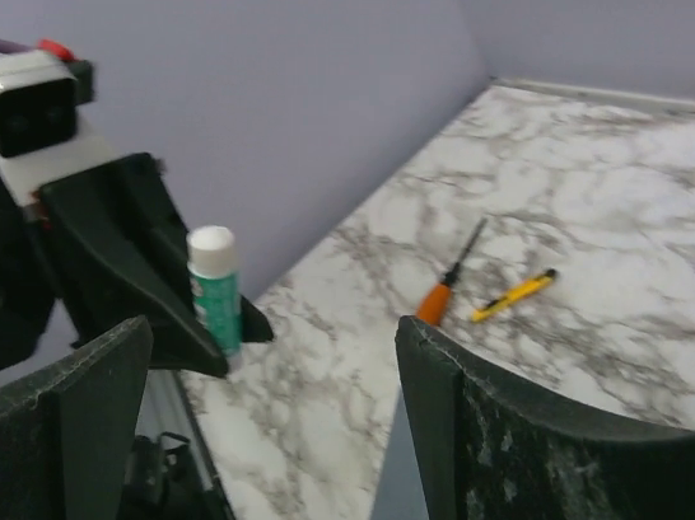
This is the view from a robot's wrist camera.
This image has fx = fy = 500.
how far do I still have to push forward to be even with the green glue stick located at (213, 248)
It's 50 mm.

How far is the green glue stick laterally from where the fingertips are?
25 mm to the left.

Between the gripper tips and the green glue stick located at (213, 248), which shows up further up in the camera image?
In the camera image, the green glue stick located at (213, 248) appears further up.

